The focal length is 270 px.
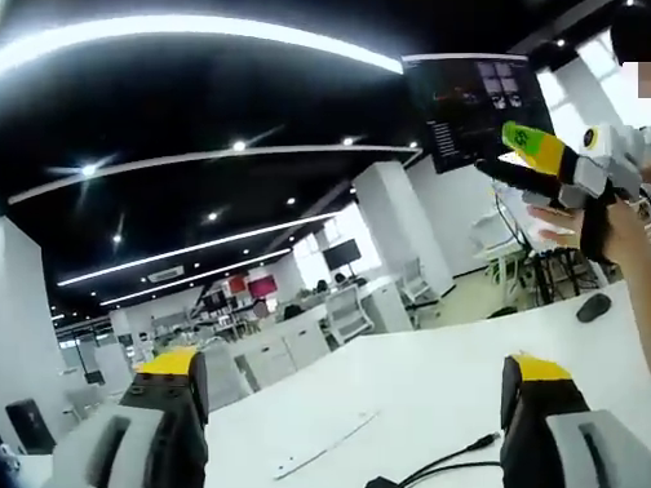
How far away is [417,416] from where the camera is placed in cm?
44.7

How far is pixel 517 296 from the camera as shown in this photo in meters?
2.239

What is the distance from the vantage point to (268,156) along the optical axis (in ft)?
12.006

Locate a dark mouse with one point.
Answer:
(592, 307)

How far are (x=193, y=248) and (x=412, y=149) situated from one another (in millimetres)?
4617

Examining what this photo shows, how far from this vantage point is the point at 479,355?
0.555 meters

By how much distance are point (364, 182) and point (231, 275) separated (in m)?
3.686

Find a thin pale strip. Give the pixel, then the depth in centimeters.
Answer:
[323,444], 46.7 centimeters

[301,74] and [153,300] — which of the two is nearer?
[301,74]

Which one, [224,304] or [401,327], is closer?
[401,327]

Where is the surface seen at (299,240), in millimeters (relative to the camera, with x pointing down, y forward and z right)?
(-68, 6031, -584)

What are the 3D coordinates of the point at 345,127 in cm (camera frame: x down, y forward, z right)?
(-161.8, 355.0, 26.1)

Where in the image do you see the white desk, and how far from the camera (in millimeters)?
(432,386), 537 millimeters

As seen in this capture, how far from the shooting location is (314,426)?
22.07 inches

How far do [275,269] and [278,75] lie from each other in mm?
4195

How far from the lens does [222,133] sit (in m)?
2.796

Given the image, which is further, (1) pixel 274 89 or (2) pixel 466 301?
(2) pixel 466 301

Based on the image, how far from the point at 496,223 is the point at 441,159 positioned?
167.9cm

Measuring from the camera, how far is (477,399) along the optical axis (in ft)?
1.303

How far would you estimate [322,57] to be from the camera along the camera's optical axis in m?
2.303
